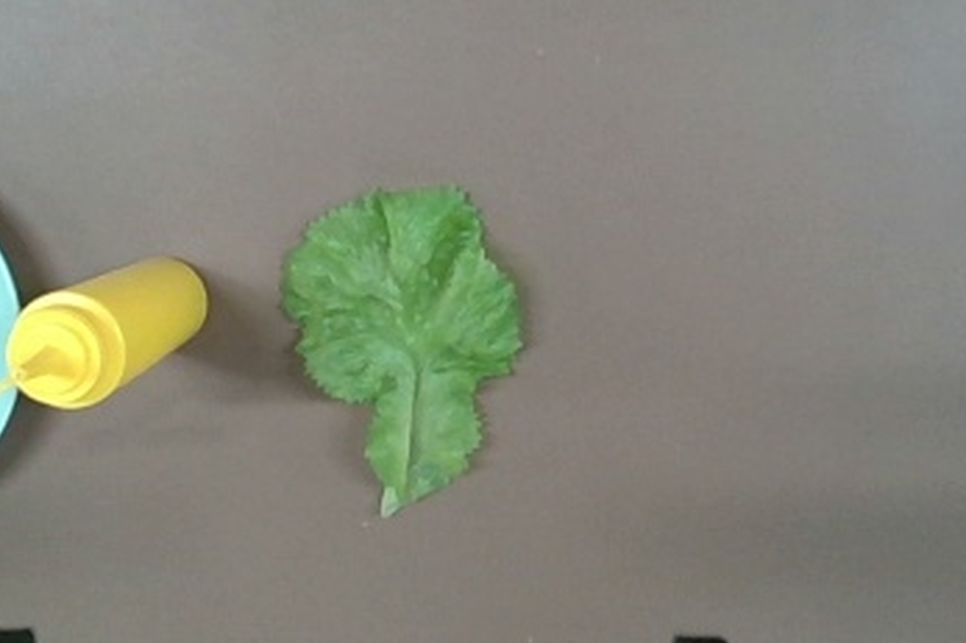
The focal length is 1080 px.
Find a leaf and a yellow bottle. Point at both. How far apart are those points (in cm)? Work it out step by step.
Leaf: at (393, 293), depth ~ 54.6 cm
Yellow bottle: at (90, 335), depth ~ 42.1 cm
Offset across the image ~ 11.5 cm
Depth offset = 54.6 - 42.1 = 12.5 cm
Total distance = sqrt(offset across the image**2 + depth offset**2) = sqrt(11.5**2 + 12.5**2) = 17.0 cm
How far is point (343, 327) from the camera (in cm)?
55.0
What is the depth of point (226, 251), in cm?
56.4
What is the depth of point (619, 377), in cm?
55.8
